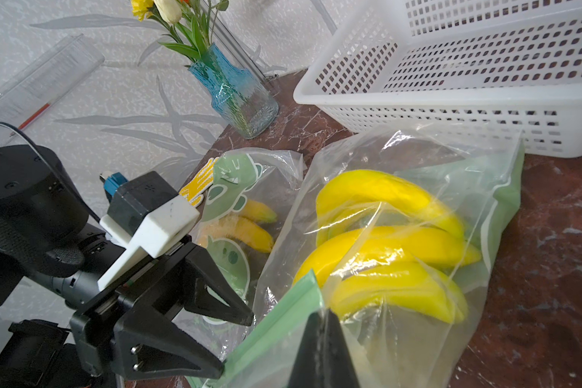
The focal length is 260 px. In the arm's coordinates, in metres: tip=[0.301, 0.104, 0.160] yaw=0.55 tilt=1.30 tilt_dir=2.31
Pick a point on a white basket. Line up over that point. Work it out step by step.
White basket: pixel (503, 38)
Where the gripper would land: (438, 386)
Offset right in the image ≈ 0.186 m
Offset up in the image ≈ 0.324 m
Image right, in the arm's axes = (cos(yaw), sin(yaw)) = (cos(0.55), sin(0.55)) = (0.853, 0.523)
Image up, in the arm's axes = (-sin(yaw), cos(yaw)) = (-0.523, 0.853)
Move = offset right * image right + offset up * image up = 0.186 * (0.853, 0.523) + 0.324 * (-0.523, 0.853) = (-0.011, 0.374) m
New position = tip + move = (0.301, 0.104) + (-0.011, 0.374) = (0.290, 0.478) m
Distance to move = sqrt((-0.011)^2 + 0.374^2) = 0.374 m
Lined up before the move (within 0.02 m)? 0.374 >= 0.02, so no
